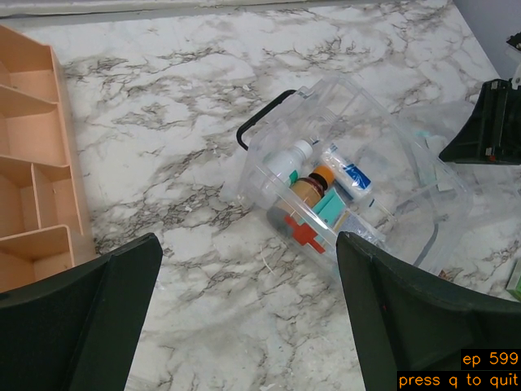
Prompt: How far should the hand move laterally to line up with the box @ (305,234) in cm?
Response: Right by 5.3 cm.

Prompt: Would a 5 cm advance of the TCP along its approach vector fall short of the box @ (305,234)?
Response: Yep.

